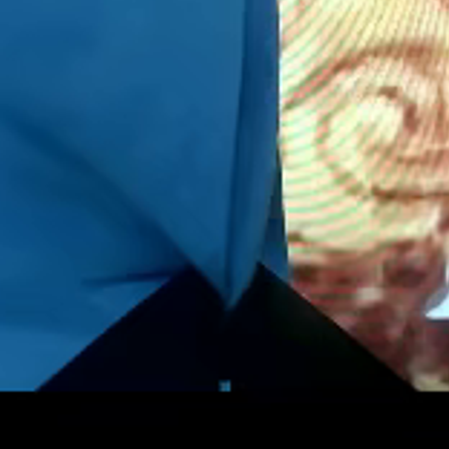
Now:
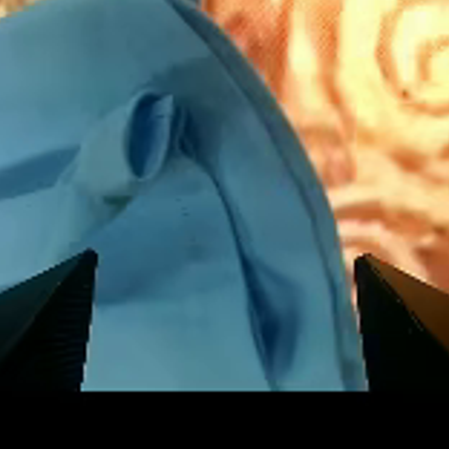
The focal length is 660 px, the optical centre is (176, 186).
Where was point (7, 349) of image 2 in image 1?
on the gripper
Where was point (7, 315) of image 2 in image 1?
on the gripper
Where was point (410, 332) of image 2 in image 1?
on the gripper
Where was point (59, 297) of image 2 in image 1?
on the gripper
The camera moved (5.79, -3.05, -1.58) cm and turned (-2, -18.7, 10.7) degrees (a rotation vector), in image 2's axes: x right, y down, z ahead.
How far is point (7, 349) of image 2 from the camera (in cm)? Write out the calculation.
In image 1: it moves with the camera, so can't triangulate
Depth by eye ≈ 12.7 cm
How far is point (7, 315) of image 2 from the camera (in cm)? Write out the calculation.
In image 1: it moves with the camera, so can't triangulate
Depth by eye ≈ 13.4 cm
